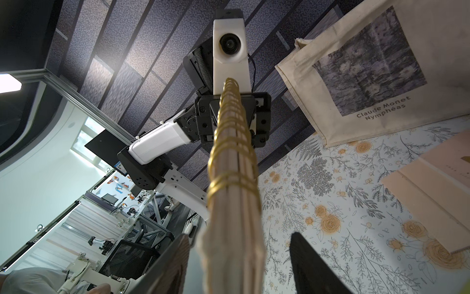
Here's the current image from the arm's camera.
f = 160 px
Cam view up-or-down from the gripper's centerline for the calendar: Up.
